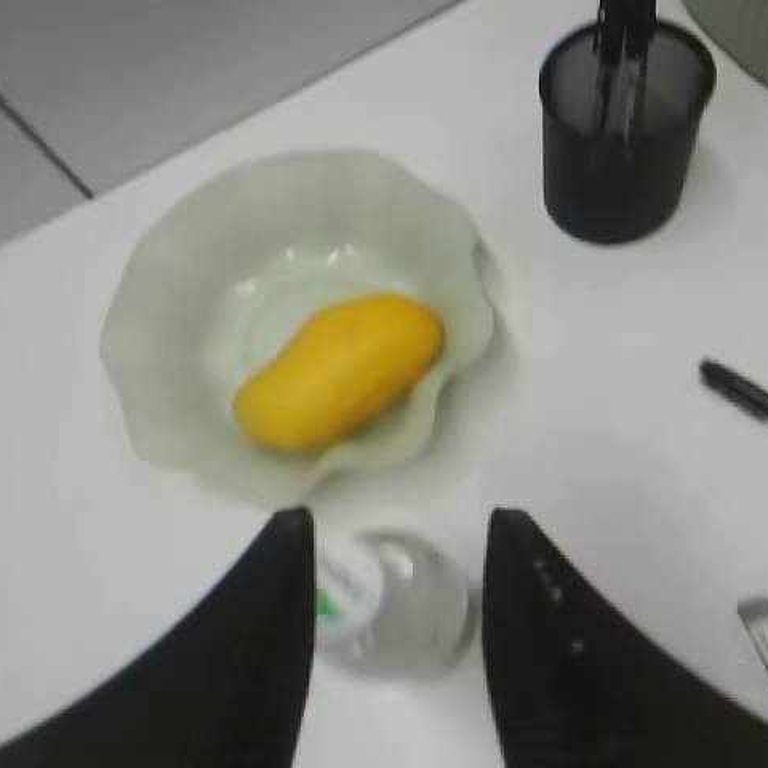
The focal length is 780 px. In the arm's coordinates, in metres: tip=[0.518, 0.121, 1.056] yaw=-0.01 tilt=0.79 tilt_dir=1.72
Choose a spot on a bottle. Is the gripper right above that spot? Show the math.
Bottle: pixel (396, 599)
Spot straight below the gripper: (481, 656)
Offset right in the image ≈ -0.018 m
Offset up in the image ≈ 0.009 m
Image right, in the arm's axes = (cos(yaw), sin(yaw)) = (cos(-0.01), sin(-0.01)) = (1.000, -0.010)
Image up, in the arm's axes = (-sin(yaw), cos(yaw)) = (0.010, 1.000)
Move = offset right × image right + offset up × image up = -0.018 × (1.000, -0.010) + 0.009 × (0.010, 1.000) = (-0.018, 0.009) m
Goal = tip + move = (0.518, 0.121) + (-0.018, 0.009) = (0.500, 0.130) m
Distance to move = √((-0.018)² + 0.009²) = 0.02012 m
Lined up (within 0.02 m)? 0.02012 ≥ 0.02, so no
